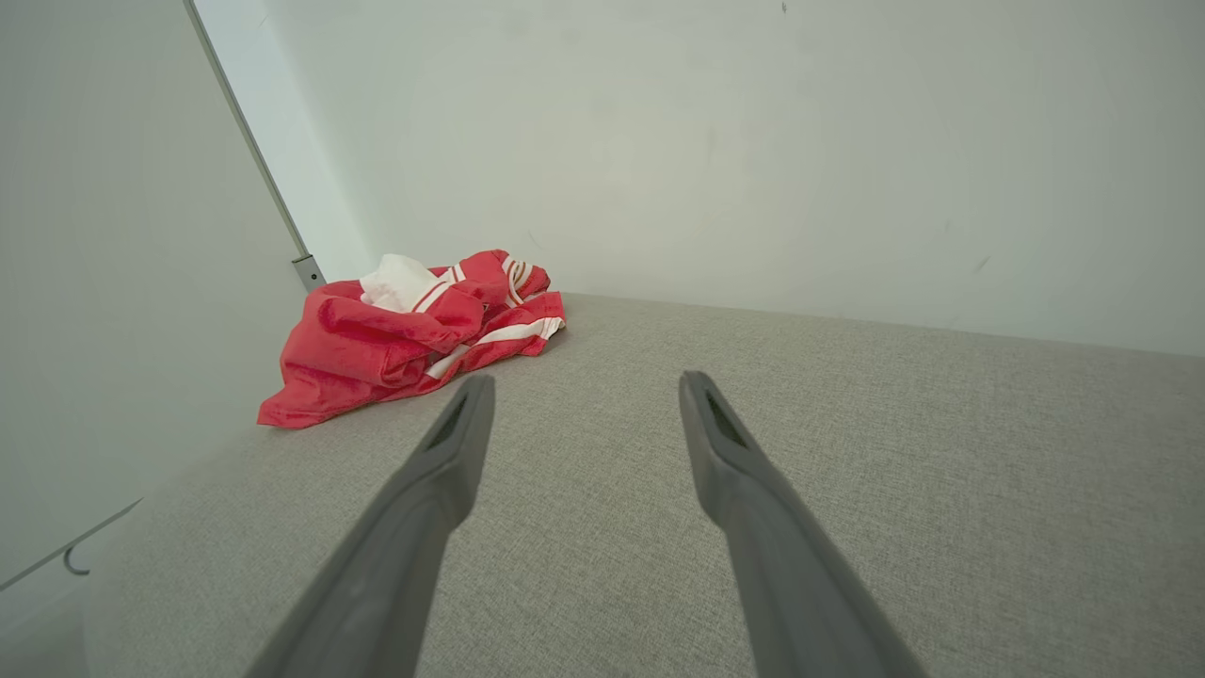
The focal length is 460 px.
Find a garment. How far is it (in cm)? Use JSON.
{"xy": [411, 326], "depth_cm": 36.0}
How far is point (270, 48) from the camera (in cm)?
87.1
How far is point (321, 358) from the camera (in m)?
0.351
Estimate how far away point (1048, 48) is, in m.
0.324
